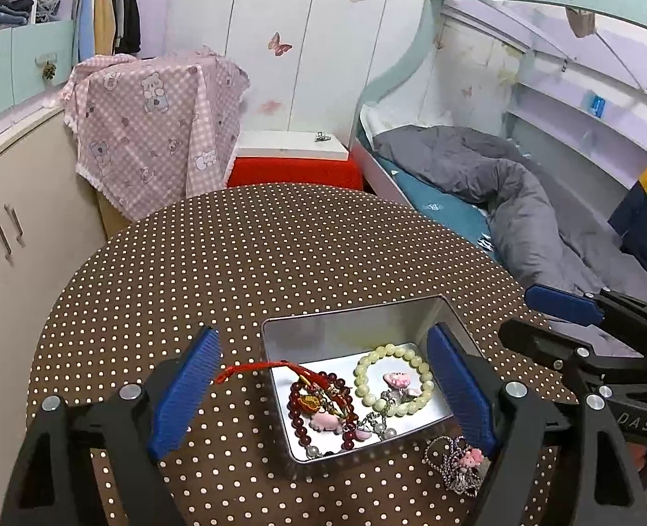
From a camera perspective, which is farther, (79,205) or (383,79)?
(383,79)

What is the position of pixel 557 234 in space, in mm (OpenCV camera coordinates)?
(759, -81, 792)

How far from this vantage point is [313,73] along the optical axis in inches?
56.25

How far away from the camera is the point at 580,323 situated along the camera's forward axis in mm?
149

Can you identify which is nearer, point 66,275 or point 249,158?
point 66,275

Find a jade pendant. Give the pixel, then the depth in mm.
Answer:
[458,463], 182 mm

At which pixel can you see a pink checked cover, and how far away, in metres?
(157, 123), 0.787 metres

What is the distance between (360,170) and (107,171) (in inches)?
46.06

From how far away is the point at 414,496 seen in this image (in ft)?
0.546

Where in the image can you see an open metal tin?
(348, 315)

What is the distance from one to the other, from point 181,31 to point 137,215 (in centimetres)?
98.1

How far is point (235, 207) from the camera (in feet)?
1.296

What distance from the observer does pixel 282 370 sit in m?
0.234

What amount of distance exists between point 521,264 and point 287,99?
138.6 centimetres

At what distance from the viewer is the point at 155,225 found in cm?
34.2

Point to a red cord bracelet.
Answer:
[249,366]

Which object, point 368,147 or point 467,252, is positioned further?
point 368,147

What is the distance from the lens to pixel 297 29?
1241 millimetres

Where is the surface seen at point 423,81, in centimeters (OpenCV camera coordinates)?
(60.2, -107.7, 154.9)

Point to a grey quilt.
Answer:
(498, 188)

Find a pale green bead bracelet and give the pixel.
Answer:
(393, 378)

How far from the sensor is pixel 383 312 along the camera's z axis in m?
0.222

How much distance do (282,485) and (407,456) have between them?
93 millimetres
